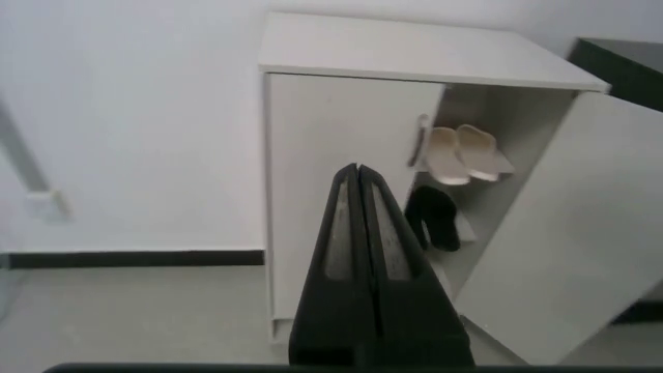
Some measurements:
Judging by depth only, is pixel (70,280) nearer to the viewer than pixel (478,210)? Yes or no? No.
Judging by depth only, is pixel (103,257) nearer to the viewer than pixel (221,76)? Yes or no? No.
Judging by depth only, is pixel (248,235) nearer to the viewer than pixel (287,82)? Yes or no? No.
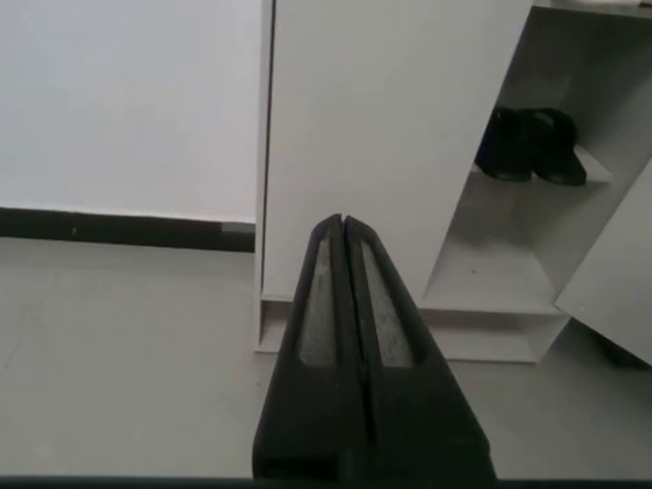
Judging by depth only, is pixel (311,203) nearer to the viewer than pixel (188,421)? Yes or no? Yes.
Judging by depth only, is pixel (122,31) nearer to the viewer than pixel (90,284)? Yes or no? Yes.
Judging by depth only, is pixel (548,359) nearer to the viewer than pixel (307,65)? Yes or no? No.
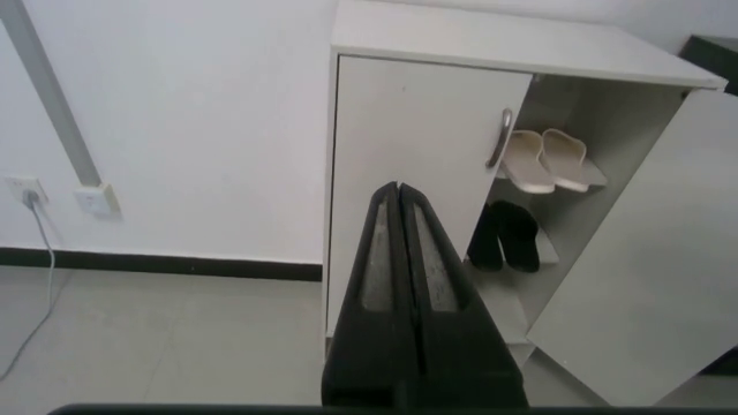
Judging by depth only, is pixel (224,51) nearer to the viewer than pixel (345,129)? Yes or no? No.
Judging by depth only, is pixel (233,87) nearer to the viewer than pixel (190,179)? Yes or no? Yes.
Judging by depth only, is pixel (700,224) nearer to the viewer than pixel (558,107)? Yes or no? Yes.
